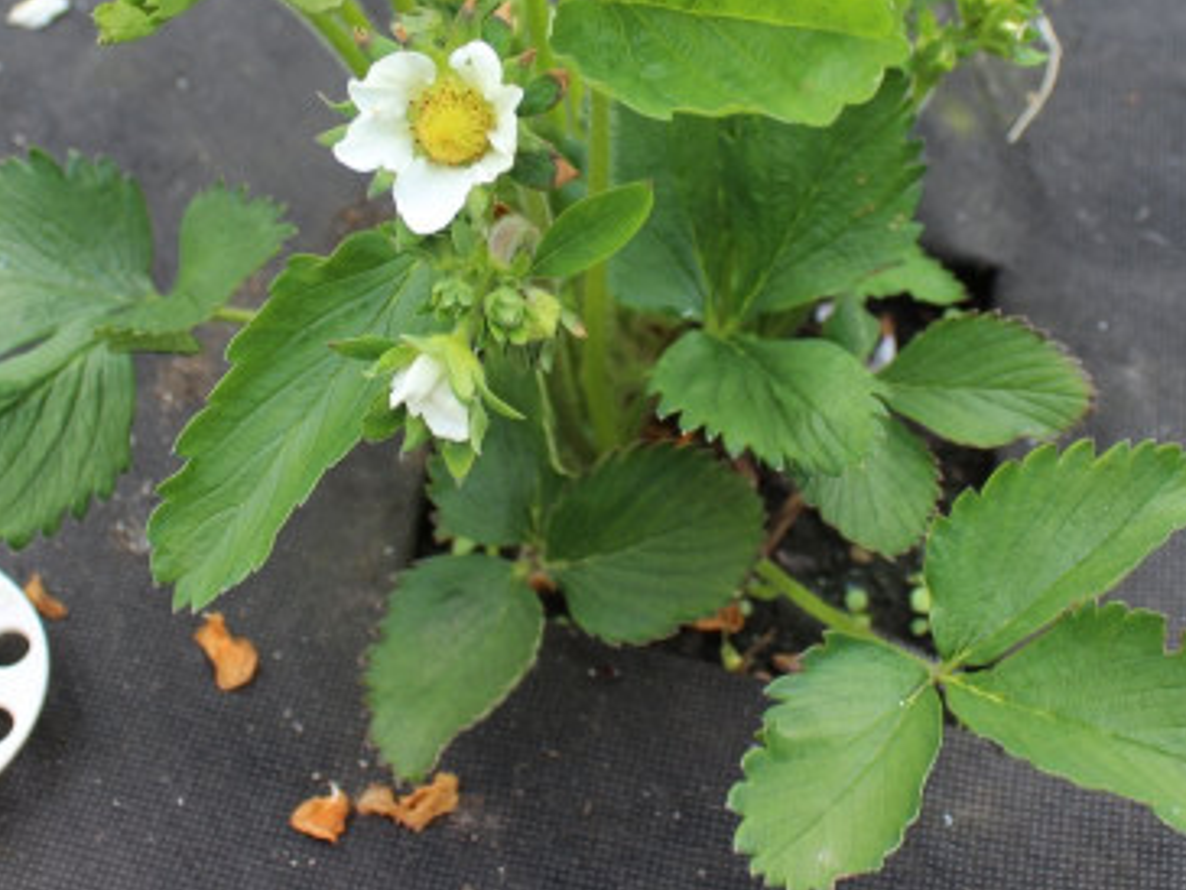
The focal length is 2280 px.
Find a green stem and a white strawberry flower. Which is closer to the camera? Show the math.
Green stem: pixel (602, 303), depth ~ 42.0 cm
White strawberry flower: pixel (433, 131), depth ~ 35.4 cm
Compare the depths: 35.4 < 42.0
Closer: white strawberry flower
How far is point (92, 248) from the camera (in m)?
0.452
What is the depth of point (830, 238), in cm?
42.3
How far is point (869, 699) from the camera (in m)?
0.382
